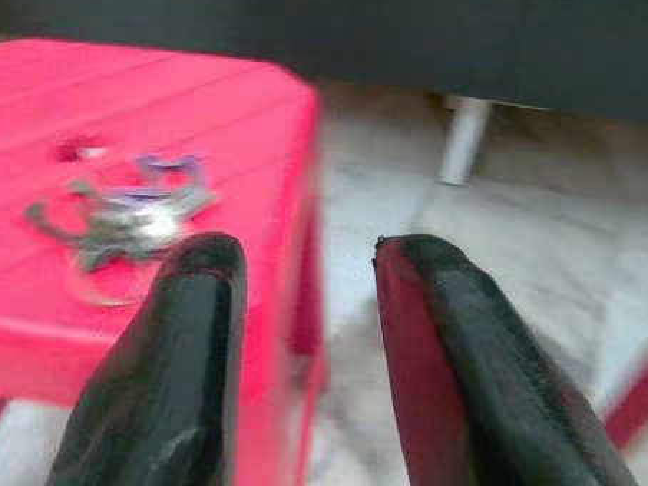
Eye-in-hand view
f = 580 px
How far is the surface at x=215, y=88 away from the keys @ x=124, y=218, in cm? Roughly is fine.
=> 16
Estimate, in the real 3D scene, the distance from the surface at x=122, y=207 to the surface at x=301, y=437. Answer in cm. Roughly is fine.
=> 47
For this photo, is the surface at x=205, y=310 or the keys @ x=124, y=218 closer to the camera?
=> surface at x=205, y=310
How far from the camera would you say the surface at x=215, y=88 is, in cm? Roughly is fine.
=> 40
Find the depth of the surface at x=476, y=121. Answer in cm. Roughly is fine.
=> 90
